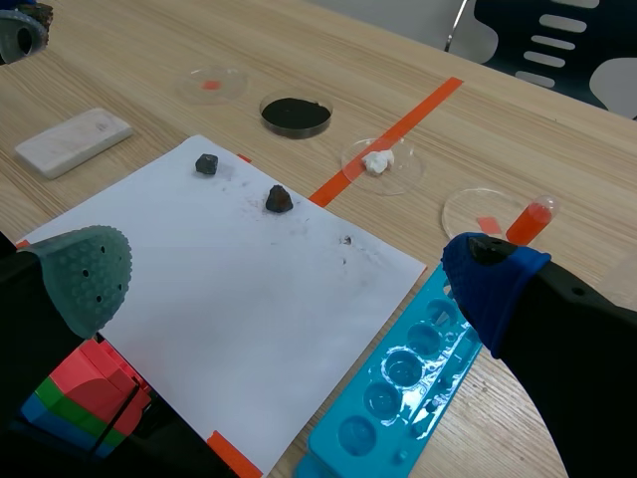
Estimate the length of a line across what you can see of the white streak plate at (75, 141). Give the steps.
Real span ≈ 10.4 cm
Edges: (27, 165), (120, 119)
Apparent span = √((120 − 27)² + (165 − 119)²) = 104 px
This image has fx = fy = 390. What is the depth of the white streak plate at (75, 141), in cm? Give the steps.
Distance = focal length × real span / apparent span = 390 × 10.4 / 104 = 39.0 cm
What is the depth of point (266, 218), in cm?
37.0
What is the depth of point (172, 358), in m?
0.282
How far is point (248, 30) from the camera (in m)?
0.614
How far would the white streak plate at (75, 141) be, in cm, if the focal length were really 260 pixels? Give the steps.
Distance = focal length × real span / apparent span = 260 × 10.4 / 104 = 26.0 cm
